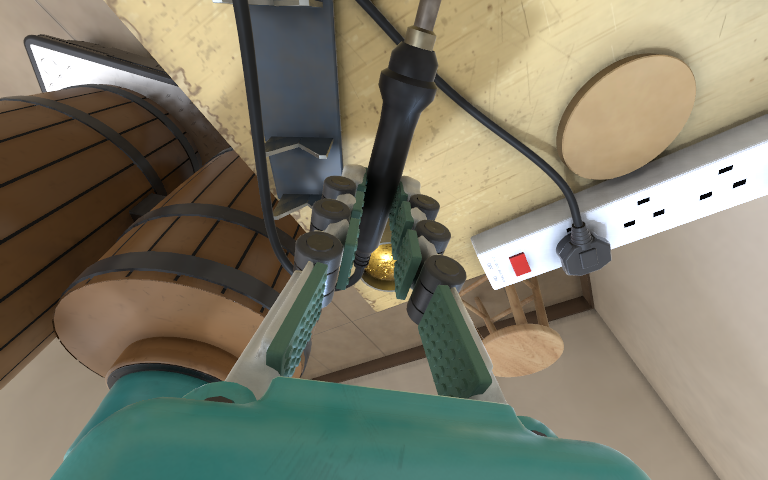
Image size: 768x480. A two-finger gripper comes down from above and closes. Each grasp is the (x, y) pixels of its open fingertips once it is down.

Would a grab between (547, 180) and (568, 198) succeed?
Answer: No

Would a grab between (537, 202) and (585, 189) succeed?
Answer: Yes

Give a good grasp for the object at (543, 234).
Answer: [[535, 204], [605, 211]]

